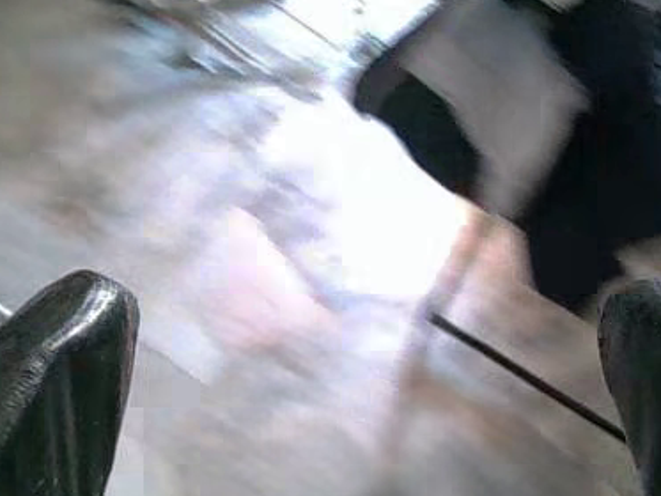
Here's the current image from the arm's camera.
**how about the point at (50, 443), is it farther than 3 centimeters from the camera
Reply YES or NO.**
YES

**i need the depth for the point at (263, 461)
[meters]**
0.979 meters

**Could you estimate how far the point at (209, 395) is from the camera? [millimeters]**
1047 millimeters

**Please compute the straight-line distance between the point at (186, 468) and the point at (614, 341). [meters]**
0.923 meters

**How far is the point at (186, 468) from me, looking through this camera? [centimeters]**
94.9 centimeters

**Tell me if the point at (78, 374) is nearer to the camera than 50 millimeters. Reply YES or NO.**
NO

